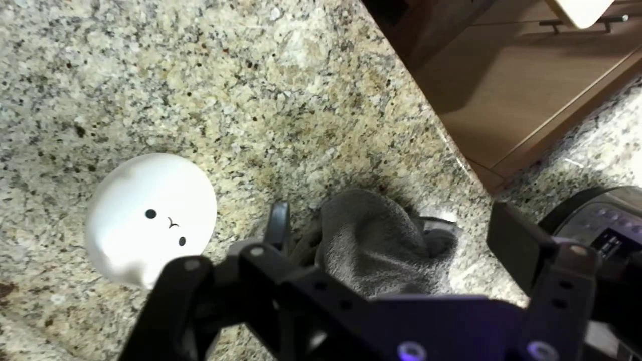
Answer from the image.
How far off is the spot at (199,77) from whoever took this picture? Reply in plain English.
Looking through the camera, the spot at (199,77) is about 397 millimetres away.
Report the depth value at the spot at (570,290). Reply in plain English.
The spot at (570,290) appears at a camera distance of 90 millimetres.
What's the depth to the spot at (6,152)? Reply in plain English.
Along the camera's viewing axis, the spot at (6,152) is 386 millimetres out.
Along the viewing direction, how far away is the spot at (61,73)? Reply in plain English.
From where the picture was taken, the spot at (61,73) is about 371 millimetres away.
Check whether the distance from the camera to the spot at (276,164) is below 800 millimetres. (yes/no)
Yes
